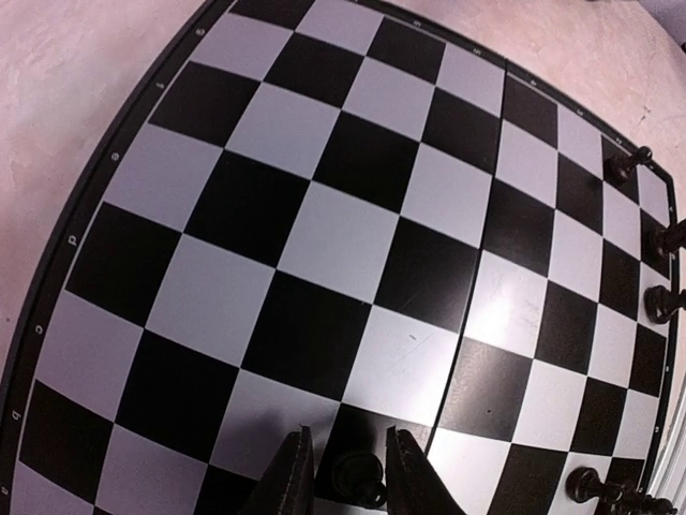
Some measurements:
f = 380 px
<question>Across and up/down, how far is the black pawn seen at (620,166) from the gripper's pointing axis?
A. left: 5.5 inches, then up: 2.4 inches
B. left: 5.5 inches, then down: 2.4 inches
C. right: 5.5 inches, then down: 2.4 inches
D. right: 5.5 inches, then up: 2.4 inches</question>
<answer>D</answer>
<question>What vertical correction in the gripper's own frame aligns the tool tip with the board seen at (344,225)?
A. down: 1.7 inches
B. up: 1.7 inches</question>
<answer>B</answer>
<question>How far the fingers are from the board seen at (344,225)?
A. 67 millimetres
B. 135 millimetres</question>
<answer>A</answer>
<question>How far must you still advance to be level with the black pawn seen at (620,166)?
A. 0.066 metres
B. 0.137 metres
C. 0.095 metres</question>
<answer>C</answer>
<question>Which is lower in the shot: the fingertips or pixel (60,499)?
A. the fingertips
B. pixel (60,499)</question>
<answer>B</answer>
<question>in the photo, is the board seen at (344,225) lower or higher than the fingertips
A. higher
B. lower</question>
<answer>A</answer>
